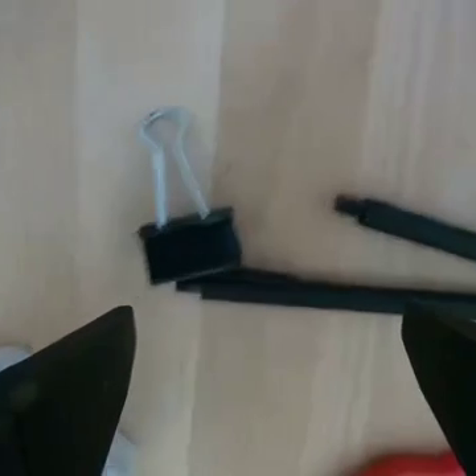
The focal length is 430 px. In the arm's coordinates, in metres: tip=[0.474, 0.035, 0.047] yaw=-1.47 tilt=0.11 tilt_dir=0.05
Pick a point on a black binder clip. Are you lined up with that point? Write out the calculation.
Black binder clip: at (192, 246)
Where the gripper would land: (255, 265)
Offset right in the picture ≈ -0.021 m
Offset up in the picture ≈ 0.008 m
Picture right, in the arm's axes = (cos(yaw), sin(yaw)) = (cos(-1.47), sin(-1.47)) = (0.101, -0.995)
Picture up, in the arm's axes = (-sin(yaw), cos(yaw)) = (0.995, 0.101)
Move = offset right * picture right + offset up * picture up = -0.021 * (0.101, -0.995) + 0.008 * (0.995, 0.101) = (0.006, 0.022) m
New position = tip + move = (0.474, 0.035) + (0.006, 0.022) = (0.480, 0.057) m
Distance to move = sqrt(0.006^2 + 0.022^2) = 0.023 m
Lined up (within 0.02 m)? 0.023 >= 0.02, so no
